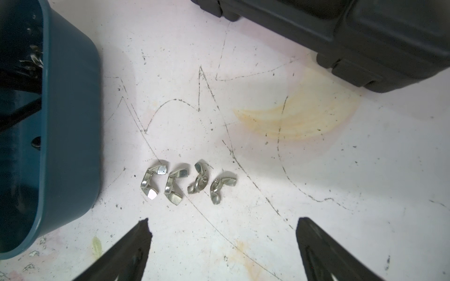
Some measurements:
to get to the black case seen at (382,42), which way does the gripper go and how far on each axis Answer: right: 103 millimetres, up: 94 millimetres and forward: 55 millimetres
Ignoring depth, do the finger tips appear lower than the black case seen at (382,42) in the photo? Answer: yes
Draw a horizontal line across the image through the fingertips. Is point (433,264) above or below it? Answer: below
